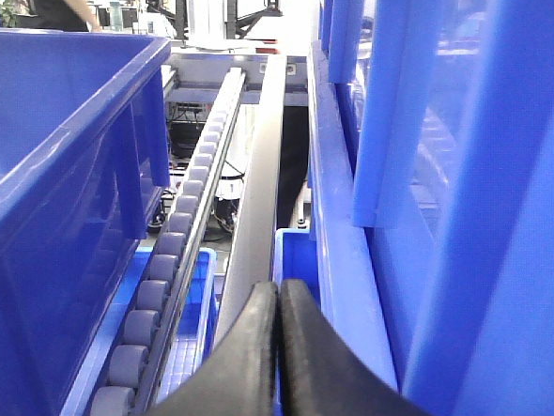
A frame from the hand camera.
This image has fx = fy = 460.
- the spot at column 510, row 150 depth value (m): 0.11
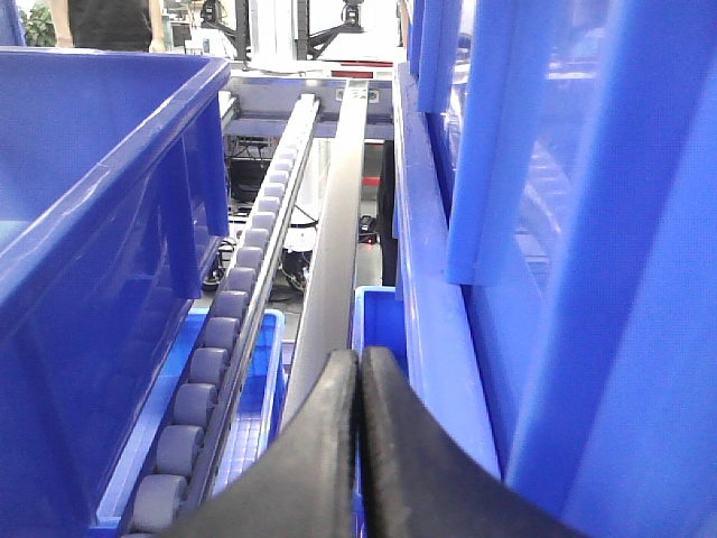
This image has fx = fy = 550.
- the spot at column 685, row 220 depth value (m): 0.10
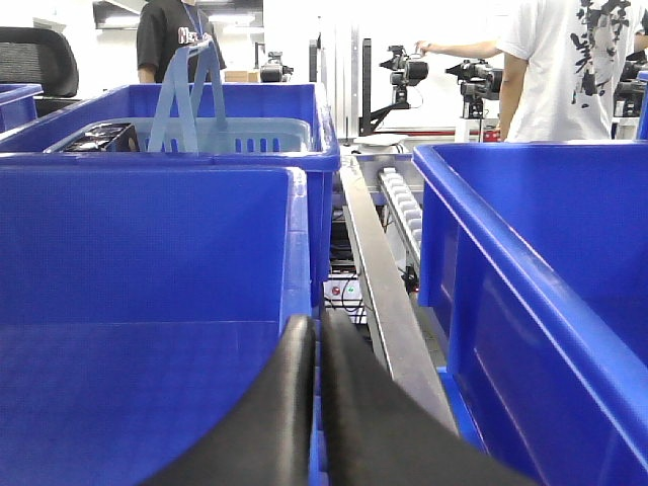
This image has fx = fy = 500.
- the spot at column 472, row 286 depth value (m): 0.36
